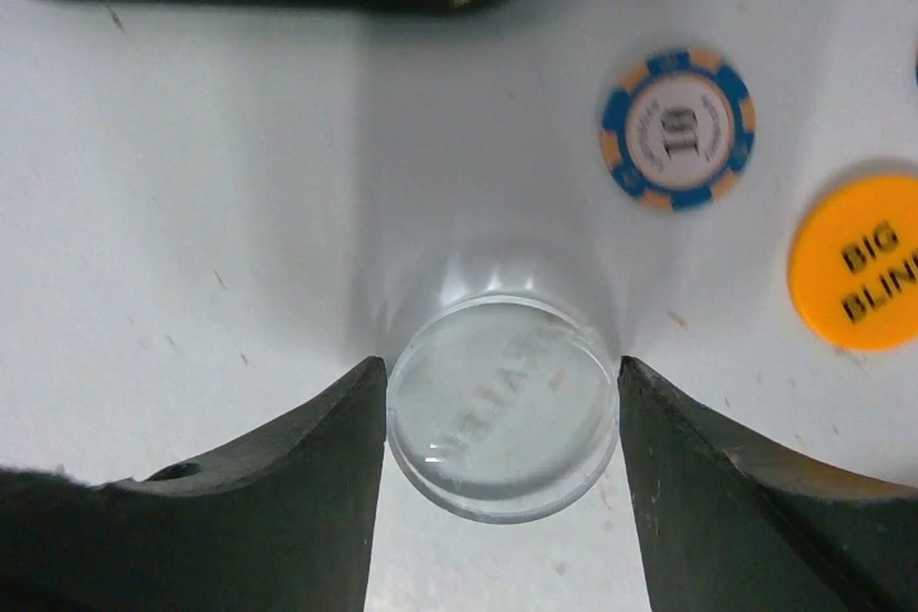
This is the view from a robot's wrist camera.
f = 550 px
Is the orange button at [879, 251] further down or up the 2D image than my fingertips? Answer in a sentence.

The orange button at [879, 251] is further up in the 2D image.

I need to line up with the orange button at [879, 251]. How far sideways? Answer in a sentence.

The side-to-side move that centers the gripper on the orange button at [879, 251] is 10.3 cm to the right.

